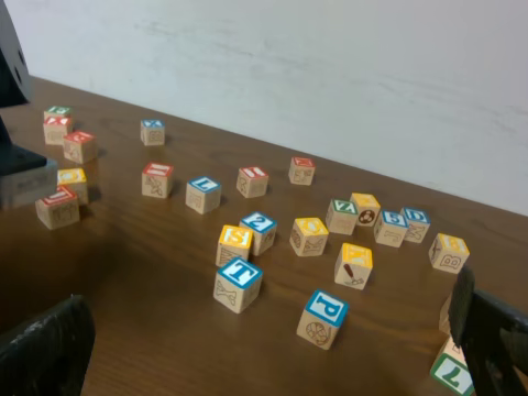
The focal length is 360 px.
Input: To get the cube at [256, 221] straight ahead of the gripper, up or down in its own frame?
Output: In the gripper frame, pointing straight at the cube at [256, 221] requires the gripper to move down.
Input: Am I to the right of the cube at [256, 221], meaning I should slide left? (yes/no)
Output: Yes.
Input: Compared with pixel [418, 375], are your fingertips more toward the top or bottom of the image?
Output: The fingertips are closer to the top edge than pixel [418, 375].
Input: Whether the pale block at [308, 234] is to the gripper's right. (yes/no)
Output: Yes.
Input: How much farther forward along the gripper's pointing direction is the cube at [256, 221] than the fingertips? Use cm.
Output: Something like 25.7 cm.
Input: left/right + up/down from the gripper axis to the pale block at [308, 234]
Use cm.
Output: Move the gripper 3.9 cm to the right and 12.1 cm down.
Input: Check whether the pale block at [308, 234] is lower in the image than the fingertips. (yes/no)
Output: No.
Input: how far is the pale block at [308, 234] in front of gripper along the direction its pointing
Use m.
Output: 0.253 m along the approach axis.
